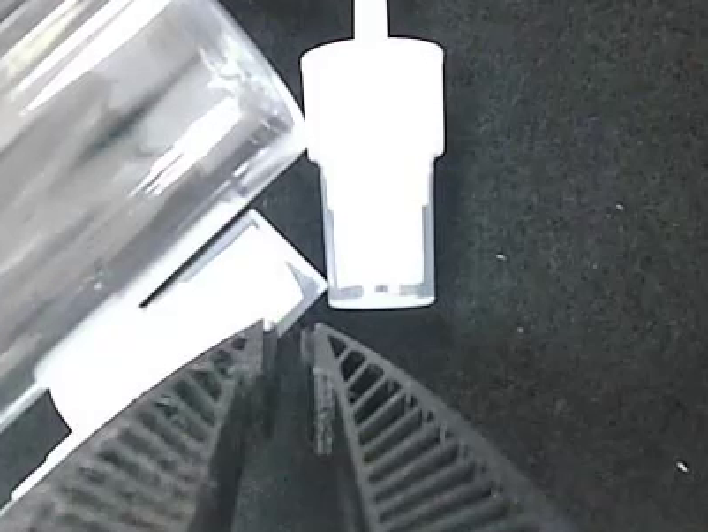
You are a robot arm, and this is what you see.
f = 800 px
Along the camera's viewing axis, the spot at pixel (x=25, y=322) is 13.3 cm out.
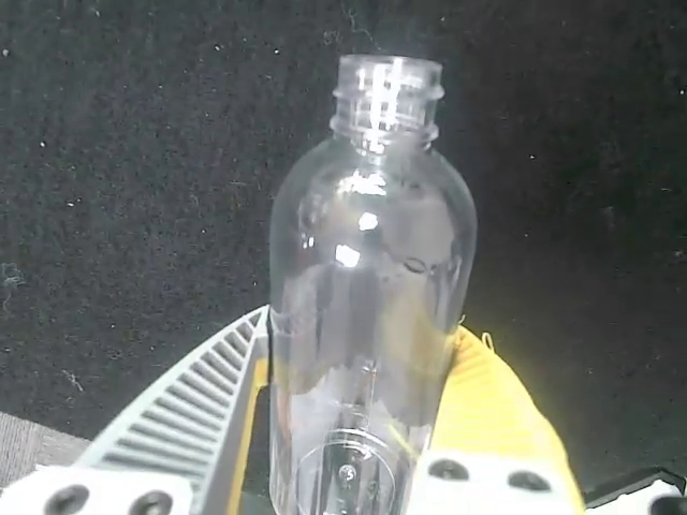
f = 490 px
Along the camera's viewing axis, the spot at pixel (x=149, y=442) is 8.4 cm out.
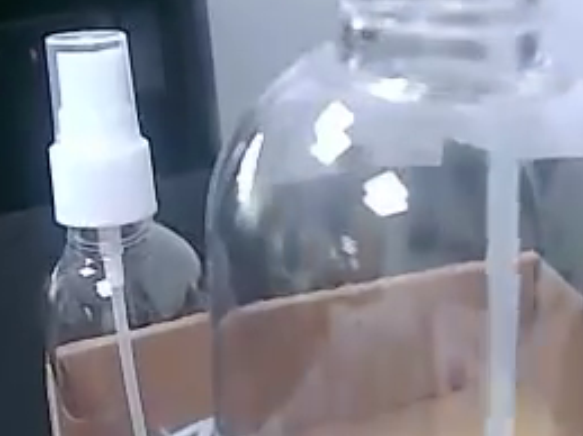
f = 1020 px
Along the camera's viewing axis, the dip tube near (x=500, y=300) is 8.7 cm out.
